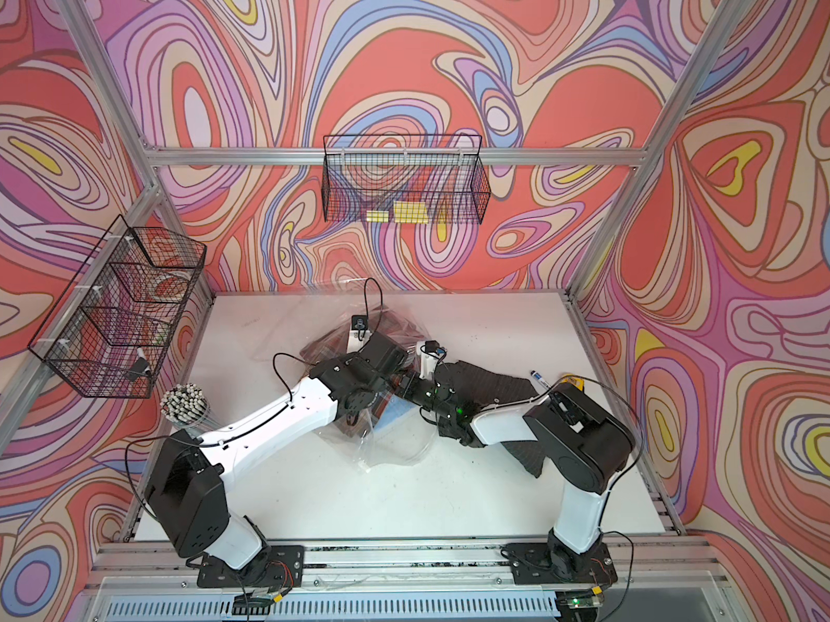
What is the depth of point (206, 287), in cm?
121.5
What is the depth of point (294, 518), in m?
0.85
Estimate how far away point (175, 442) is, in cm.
43.3
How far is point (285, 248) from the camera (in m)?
1.14
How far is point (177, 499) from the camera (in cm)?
45.2
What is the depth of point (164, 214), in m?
1.01
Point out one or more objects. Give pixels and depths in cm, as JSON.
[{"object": "bundle of white sticks", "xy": [181, 402], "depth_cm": 77.3}]
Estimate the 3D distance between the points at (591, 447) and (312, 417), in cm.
37.3
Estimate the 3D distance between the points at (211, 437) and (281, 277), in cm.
83.0
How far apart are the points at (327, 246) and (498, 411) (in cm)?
71.1
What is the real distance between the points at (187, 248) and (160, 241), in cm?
14.9
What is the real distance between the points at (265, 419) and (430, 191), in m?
0.78
